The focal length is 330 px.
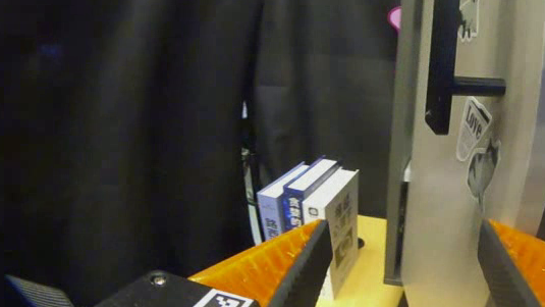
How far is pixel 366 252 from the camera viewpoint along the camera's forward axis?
71.1cm

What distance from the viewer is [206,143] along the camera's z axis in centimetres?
70.2

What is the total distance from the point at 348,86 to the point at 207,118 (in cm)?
34.0

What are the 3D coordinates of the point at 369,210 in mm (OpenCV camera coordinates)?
(254, 184, 869)

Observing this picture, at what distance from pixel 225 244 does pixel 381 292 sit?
40.7 cm

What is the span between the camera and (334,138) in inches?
31.89

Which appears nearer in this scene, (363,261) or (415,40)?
(415,40)

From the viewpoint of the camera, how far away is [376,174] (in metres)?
0.81

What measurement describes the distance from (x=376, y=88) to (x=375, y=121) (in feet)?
0.31

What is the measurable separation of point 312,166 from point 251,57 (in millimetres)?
326

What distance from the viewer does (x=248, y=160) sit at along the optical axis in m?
0.90

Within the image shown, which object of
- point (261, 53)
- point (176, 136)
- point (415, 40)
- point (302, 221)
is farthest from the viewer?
point (261, 53)

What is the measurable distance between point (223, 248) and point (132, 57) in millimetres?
545

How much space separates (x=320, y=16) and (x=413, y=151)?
496mm

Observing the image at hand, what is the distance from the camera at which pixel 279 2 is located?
0.68m

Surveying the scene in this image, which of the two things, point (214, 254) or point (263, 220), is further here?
point (214, 254)

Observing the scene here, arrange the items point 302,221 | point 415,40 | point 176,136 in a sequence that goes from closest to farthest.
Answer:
point 415,40 → point 302,221 → point 176,136

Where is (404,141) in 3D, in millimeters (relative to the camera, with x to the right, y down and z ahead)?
(153, -14, 358)

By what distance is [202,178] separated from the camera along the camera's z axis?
0.72 metres

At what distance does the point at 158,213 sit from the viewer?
62.2 cm

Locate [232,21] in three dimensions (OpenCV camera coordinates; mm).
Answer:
(-103, -304, 652)

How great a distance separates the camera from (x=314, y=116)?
0.81 metres

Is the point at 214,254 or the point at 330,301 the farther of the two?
the point at 214,254
